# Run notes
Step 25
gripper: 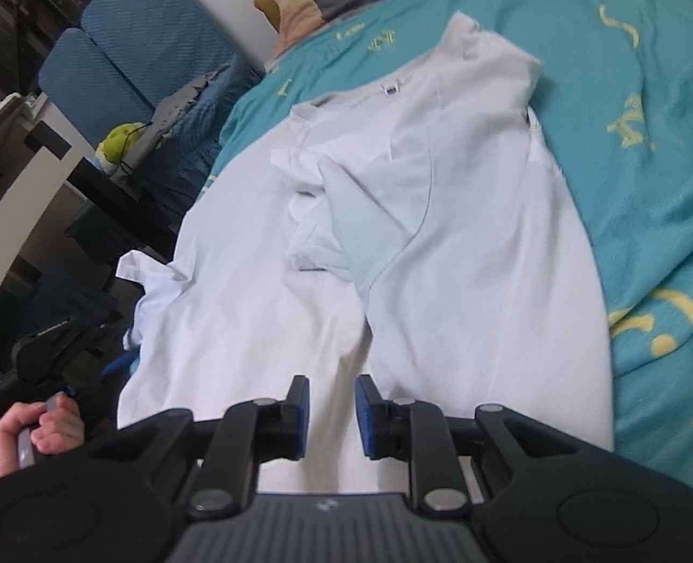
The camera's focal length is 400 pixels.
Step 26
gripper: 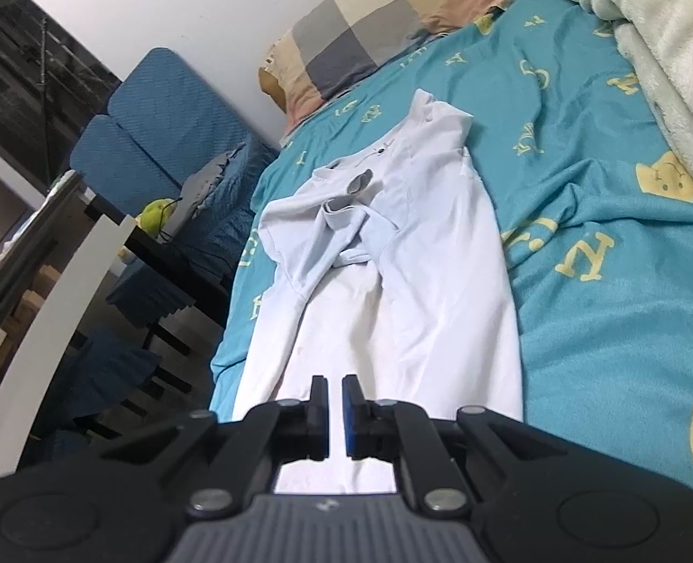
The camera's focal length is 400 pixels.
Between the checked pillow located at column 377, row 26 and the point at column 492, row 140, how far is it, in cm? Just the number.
68.0

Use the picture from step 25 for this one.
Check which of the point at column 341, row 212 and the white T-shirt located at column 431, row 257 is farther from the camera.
point at column 341, row 212

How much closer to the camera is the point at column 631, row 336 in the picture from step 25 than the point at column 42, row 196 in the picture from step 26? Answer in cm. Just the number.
157.5

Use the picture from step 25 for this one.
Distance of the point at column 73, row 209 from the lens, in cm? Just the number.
123.1

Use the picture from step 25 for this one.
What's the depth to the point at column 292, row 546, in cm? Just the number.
4.6

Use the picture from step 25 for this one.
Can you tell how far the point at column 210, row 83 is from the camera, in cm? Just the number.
99.7

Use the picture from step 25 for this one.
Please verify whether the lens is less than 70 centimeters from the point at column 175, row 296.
yes

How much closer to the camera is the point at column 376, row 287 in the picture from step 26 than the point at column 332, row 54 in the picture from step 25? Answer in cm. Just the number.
19.2

